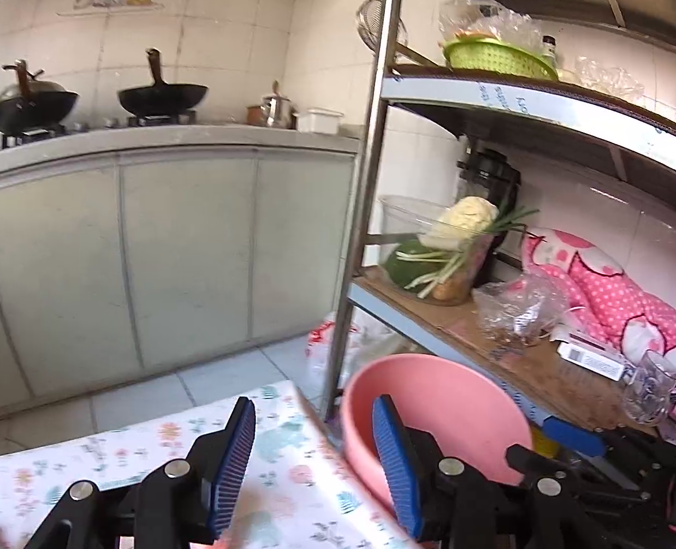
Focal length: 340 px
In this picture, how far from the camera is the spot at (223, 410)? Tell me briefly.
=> Approximately 32.0 cm.
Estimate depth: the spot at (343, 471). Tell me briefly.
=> Roughly 27.6 cm from the viewpoint.
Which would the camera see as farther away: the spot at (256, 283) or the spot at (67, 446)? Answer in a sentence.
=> The spot at (256, 283) lies farther out.
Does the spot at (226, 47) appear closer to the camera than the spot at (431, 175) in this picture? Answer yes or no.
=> no
